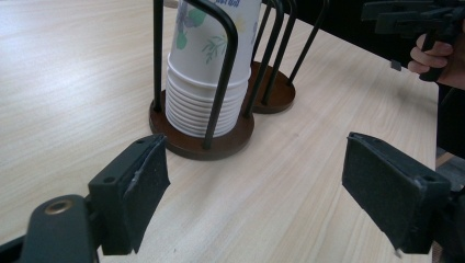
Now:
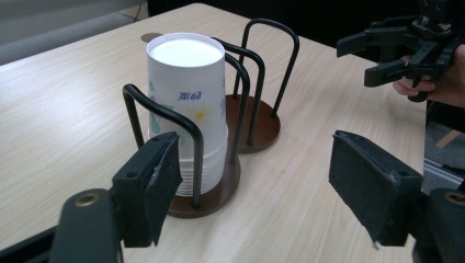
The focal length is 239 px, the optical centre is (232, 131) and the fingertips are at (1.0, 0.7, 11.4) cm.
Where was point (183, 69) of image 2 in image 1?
out of view
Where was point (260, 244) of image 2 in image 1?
[270, 195]
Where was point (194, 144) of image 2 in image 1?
[225, 59]
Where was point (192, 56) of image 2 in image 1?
out of view
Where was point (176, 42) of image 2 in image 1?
out of view
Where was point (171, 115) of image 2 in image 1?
[213, 8]
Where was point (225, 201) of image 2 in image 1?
[236, 149]
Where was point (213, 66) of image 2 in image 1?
out of view
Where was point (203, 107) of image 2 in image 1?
[238, 20]
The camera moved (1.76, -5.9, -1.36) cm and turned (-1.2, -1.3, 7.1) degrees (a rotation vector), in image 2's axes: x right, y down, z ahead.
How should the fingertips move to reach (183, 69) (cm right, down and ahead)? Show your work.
Match in image 1: out of view, so can't triangulate
Estimated depth ~ 14.9 cm
Right of the camera = (x - centre x) * depth / focal length = (183 - 232) * 14.9 / 239 = -3.1 cm
Down from the camera = (y - centre y) * depth / focal length = (69 - 131) * 14.9 / 239 = -3.9 cm
Offset = (right, down, depth) - fingertips = (-3.1, -3.9, 14.9) - (1.0, 0.7, 11.4) = (-4.1, -4.6, 3.5) cm
Between the fingers? no
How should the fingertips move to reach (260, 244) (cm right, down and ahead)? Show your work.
Match in image 1: (270, 195)
Lens distortion: small
Without the rotation = (270, 195) rotated by (1.2, 1.3, -7.1) degrees = (283, 184)
Disparity in y = 184 - 244 = -60 px
Pixels from centre = 184 - 131 = 53 px
Depth = (focal length * move down - pixels from centre * move ahead) / disparity = (239 * (-5.9) - 53 * (-1.36)) / (-60) = (-1410.1 - (-72.08)) / (-60) = -1338.02 / (-60) = 22.3 cm
Right of the camera = (x - centre x) * depth / focal length = (260 - 232) * 22.3 / 239 = 2.6 cm
Down from the camera = (y - centre y) * depth / focal length = (244 - 131) * 22.3 / 239 = 10.5 cm
Offset = (right, down, depth) - fingertips = (2.6, 10.5, 22.3) - (1.0, 0.7, 11.4) = (1.6, 9.8, 10.9) cm
Between the fingers? no
